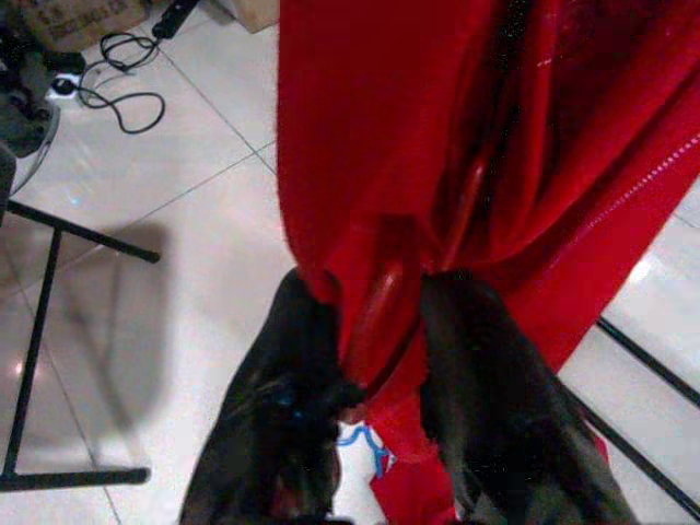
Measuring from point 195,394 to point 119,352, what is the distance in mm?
174

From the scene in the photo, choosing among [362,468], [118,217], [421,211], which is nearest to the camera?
[421,211]

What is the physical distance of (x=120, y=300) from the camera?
2.766 ft

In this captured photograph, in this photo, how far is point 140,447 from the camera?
71.8cm

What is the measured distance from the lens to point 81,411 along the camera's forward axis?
0.757m

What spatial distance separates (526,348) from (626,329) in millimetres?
804

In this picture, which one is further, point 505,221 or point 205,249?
point 205,249

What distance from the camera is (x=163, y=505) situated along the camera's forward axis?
0.674 meters

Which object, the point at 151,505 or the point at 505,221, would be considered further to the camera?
the point at 151,505

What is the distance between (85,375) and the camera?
786 millimetres

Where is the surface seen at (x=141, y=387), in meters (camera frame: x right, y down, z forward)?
(-0.369, 0.226, 0.764)

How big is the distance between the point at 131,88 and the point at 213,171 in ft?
1.244

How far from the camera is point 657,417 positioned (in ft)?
2.188

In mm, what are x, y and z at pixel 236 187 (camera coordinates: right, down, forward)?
(-248, -153, 940)

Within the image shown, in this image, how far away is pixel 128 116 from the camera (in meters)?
1.054

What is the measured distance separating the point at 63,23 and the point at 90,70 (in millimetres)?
129

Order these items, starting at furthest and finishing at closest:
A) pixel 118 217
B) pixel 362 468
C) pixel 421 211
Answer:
1. pixel 118 217
2. pixel 362 468
3. pixel 421 211

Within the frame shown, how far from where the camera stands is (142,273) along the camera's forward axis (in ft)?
2.830

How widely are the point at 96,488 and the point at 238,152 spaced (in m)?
0.687

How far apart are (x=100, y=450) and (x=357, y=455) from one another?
429 millimetres

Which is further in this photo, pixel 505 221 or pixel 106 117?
pixel 106 117

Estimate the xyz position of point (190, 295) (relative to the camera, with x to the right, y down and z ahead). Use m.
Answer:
(-0.308, 0.071, 0.834)

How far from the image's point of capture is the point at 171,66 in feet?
3.724
